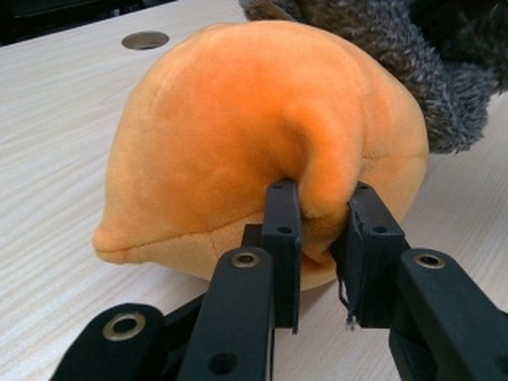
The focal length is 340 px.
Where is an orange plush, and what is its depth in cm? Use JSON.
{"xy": [265, 105], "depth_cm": 9.3}
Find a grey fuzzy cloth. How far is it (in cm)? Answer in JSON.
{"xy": [464, 51], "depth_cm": 15.4}
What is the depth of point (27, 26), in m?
1.035
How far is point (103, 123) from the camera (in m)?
0.266
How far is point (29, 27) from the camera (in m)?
1.042
